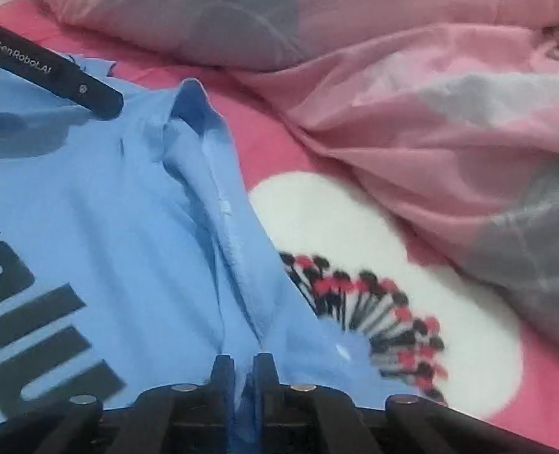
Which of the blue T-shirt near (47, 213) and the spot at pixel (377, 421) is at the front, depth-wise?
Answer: The spot at pixel (377, 421), it seems.
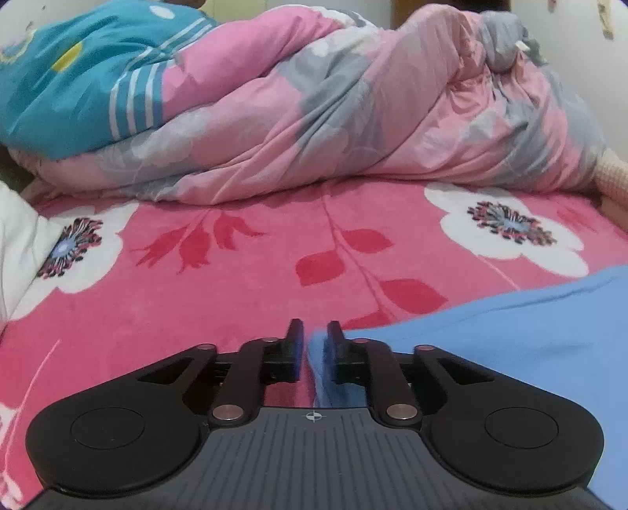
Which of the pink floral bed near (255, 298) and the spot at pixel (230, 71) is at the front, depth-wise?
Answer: The pink floral bed near (255, 298), it seems.
